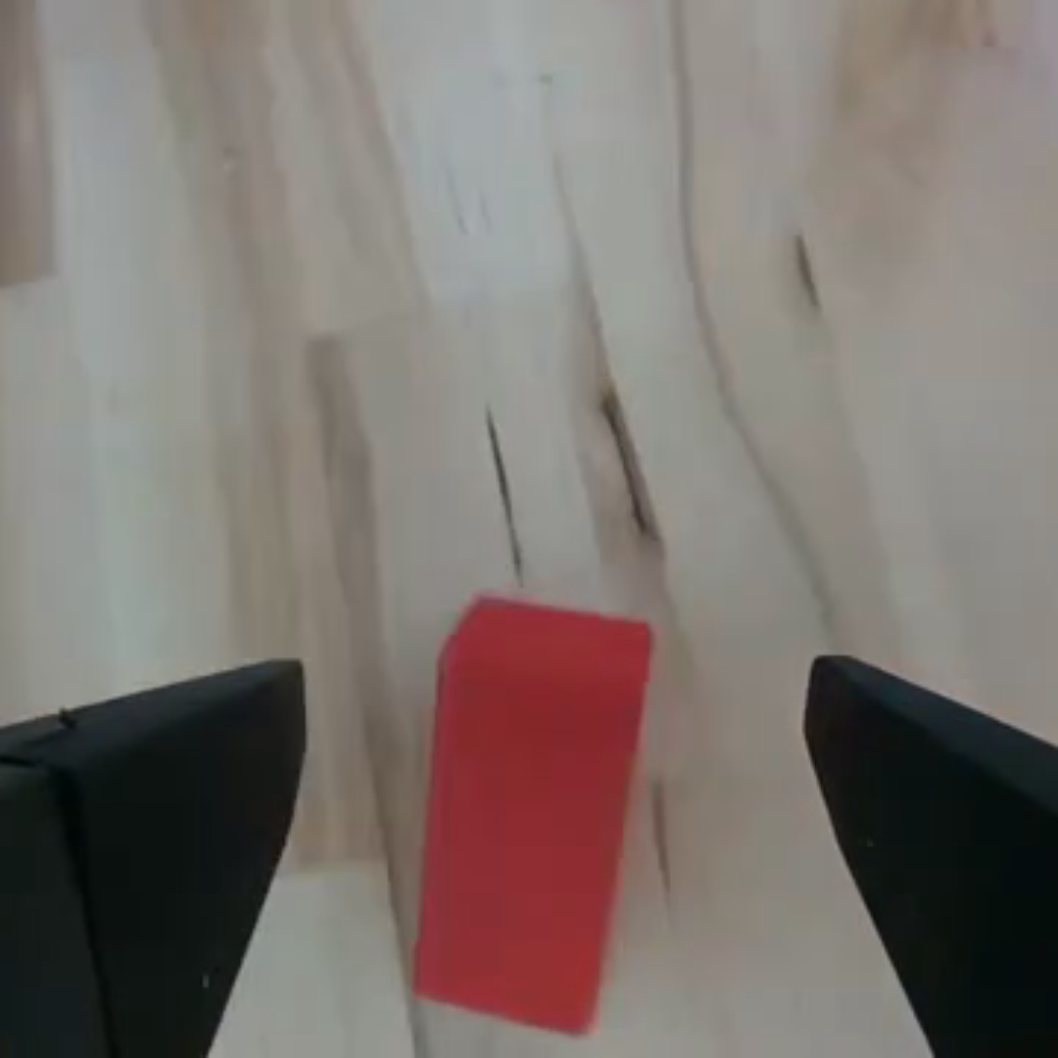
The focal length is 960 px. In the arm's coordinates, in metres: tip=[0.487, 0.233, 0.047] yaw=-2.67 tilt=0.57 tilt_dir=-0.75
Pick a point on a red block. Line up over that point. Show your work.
Red block: at (533, 809)
Where the gripper would land: (578, 705)
Offset right in the image ≈ -0.007 m
Offset up in the image ≈ -0.014 m
Image right, in the arm's axes = (cos(yaw), sin(yaw)) = (cos(-2.67), sin(-2.67)) = (-0.891, -0.454)
Image up, in the arm's axes = (-sin(yaw), cos(yaw)) = (0.454, -0.891)
Move = offset right × image right + offset up × image up = -0.007 × (-0.891, -0.454) + (-0.014) × (0.454, -0.891) = (0.000, 0.016) m
New position = tip + move = (0.487, 0.233) + (0.000, 0.016) = (0.487, 0.249) m
Distance to move = √(0.000² + 0.016²) = 0.016 m
Lined up before moving (within 0.02 m)? 0.016 < 0.02, so yes
